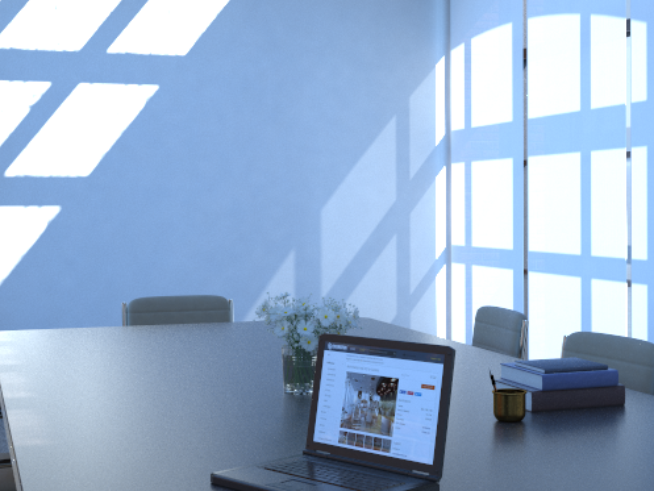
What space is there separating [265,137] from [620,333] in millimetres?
3155

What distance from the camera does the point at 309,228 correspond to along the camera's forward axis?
28.3ft

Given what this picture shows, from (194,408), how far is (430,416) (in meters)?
1.10

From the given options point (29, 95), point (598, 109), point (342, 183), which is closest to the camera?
point (598, 109)

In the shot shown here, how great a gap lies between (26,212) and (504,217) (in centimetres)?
327

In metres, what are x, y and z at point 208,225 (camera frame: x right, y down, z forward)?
(-0.85, -0.14, 8.42)

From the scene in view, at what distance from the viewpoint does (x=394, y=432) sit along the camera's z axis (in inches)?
94.8

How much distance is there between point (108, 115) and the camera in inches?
322

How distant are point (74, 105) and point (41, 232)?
90cm

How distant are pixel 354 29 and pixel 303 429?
6.11m

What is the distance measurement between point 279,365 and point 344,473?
1.77 m

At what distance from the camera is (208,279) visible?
8431 millimetres

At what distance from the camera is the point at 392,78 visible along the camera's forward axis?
346 inches

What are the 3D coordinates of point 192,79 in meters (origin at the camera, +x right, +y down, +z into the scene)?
(-0.96, -1.19, 8.35)

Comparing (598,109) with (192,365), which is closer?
(192,365)

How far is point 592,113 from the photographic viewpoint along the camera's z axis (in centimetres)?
681

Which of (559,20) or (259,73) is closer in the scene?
(559,20)

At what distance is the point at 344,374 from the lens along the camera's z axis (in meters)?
2.54

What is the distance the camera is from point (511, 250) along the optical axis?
7.88 m

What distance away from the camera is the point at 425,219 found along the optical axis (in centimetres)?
891

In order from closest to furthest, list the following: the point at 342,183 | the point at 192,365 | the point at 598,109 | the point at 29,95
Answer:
the point at 192,365 < the point at 598,109 < the point at 29,95 < the point at 342,183

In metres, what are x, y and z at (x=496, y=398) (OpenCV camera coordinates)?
(0.44, 0.40, 3.02)

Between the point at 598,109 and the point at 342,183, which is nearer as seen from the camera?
the point at 598,109
